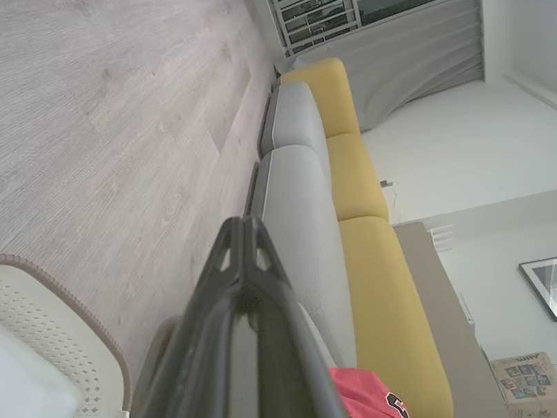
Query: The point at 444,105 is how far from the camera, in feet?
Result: Close to 11.4 feet.
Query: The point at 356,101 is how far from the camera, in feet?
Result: Close to 11.3 feet.
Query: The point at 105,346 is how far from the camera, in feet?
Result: Close to 1.4 feet.
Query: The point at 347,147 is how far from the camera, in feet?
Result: Close to 9.0 feet.
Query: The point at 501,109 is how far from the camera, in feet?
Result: Close to 10.2 feet.
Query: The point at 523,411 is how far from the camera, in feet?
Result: Close to 5.0 feet.
